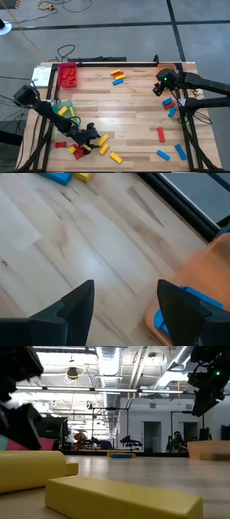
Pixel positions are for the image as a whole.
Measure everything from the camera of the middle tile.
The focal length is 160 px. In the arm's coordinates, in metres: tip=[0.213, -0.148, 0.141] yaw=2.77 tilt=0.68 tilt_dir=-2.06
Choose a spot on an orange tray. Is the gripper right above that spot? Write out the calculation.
Orange tray: pixel (223, 273)
Going straight down, the gripper lands at: (109, 300)
Gap right in the image ~ 0.210 m
Gap up in the image ~ 0.048 m
Image right, in the arm's axes = (cos(yaw), sin(yaw)) = (cos(2.77), sin(2.77)) = (-0.932, 0.363)
Image up, in the arm's axes = (-sin(yaw), cos(yaw)) = (-0.363, -0.932)
Move = gap right * image right + gap up * image up = 0.210 * (-0.932, 0.363) + 0.048 * (-0.363, -0.932) = (-0.213, 0.031) m
Goal = tip + move = (0.213, -0.148) + (-0.213, 0.031) = (0.000, -0.117) m
Length of the move = sqrt((-0.213)**2 + 0.031**2) = 0.215 m
Lined up (within 0.02 m)? 0.215 >= 0.02, so no
